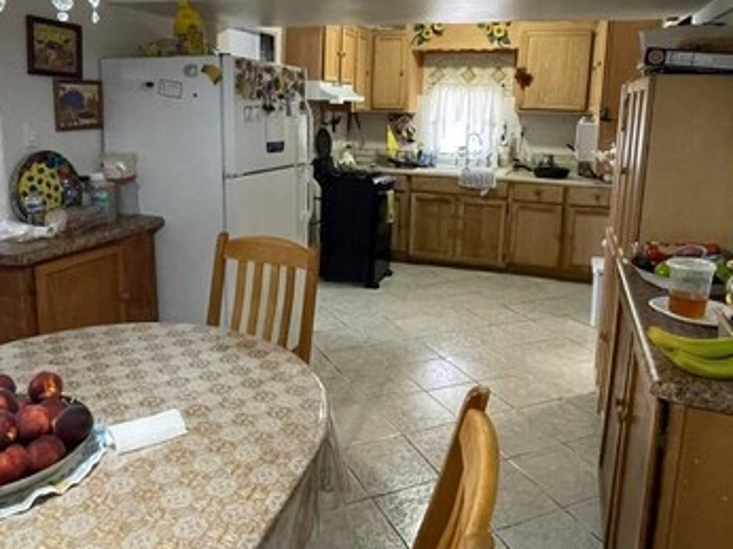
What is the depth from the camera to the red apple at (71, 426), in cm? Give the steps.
Edges: (58, 438), (90, 410)
Real size parallel to the image plane ≈ 8.1 cm
Size in the image = √((90 - 58)² + (438 - 410)²) = 43 px
Focal length ≈ 550 px
Distance from the camera = focal length · real size / size in the image = 550 · 8.1 / 43 = 103.6 cm
